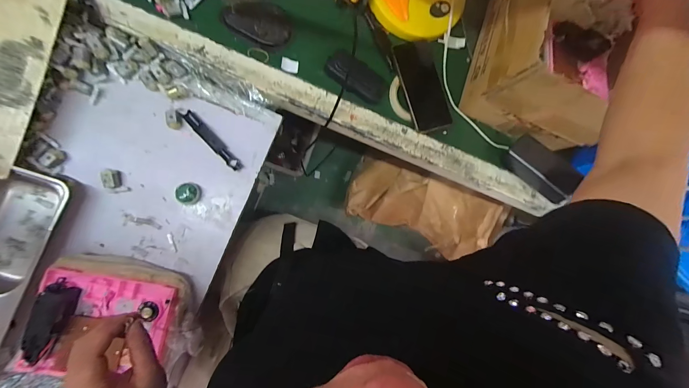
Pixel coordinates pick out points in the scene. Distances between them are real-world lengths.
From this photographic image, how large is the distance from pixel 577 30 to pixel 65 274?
0.87m

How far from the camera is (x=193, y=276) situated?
0.46m

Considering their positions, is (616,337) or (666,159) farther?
(666,159)

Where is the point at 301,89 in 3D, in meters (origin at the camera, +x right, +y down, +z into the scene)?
(-0.074, -0.178, 0.498)

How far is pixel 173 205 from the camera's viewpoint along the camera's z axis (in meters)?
0.47

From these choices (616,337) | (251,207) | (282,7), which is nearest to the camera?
(616,337)

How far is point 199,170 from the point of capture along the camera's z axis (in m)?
0.47

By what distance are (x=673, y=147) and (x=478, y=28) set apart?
1.417ft

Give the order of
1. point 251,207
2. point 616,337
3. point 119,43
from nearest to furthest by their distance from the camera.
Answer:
point 616,337
point 119,43
point 251,207

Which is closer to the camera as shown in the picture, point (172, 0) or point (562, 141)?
point (172, 0)

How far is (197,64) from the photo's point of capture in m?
0.47

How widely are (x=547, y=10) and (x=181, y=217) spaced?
24.08 inches

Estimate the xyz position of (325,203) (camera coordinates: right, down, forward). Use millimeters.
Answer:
(-75, 37, 1178)

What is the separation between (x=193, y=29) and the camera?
476mm

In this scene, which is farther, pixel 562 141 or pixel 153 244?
pixel 562 141

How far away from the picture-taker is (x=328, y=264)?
557mm

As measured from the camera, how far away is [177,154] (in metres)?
0.47

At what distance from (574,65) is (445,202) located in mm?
456

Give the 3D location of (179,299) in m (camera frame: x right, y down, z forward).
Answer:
(-0.240, 0.153, 0.425)

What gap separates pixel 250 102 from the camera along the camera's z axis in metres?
0.48

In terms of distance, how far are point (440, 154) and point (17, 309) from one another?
2.203 feet

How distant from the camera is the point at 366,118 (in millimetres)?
516

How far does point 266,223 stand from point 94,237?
0.27m
